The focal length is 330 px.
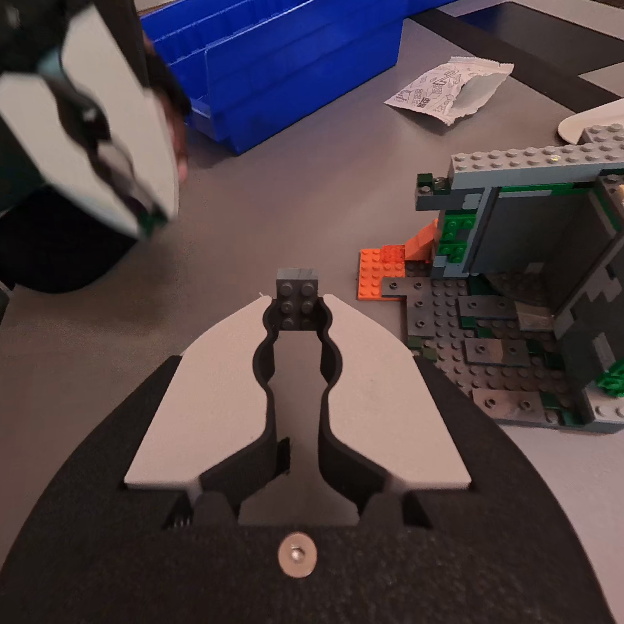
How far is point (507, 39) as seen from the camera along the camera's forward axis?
0.453 metres

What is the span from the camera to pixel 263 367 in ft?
0.313

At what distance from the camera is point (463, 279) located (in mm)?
232

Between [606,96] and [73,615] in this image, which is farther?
[606,96]

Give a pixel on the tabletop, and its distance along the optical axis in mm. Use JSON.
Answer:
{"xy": [266, 204], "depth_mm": 320}

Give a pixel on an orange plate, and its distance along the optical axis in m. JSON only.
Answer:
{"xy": [377, 277], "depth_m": 0.242}

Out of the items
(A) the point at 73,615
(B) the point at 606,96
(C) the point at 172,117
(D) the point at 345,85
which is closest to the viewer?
(A) the point at 73,615

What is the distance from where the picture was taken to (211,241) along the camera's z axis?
11.75 inches

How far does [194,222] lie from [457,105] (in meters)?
0.294

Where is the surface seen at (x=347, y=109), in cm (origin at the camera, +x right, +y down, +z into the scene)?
(4.2, -24.1, 40.8)

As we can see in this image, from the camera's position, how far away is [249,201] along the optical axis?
0.327 meters

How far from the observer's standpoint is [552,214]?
0.605ft

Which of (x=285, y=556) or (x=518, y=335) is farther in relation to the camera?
(x=518, y=335)

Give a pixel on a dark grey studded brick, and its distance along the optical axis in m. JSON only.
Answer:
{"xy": [298, 302], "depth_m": 0.132}

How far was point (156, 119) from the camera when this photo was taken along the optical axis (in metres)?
0.157

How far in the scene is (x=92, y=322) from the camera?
25.9 cm

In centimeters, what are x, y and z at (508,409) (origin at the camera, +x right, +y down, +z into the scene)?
(10.1, 5.1, 17.5)

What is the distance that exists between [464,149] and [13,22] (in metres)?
0.331

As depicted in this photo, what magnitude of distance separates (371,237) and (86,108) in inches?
7.90

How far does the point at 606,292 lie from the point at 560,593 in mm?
152
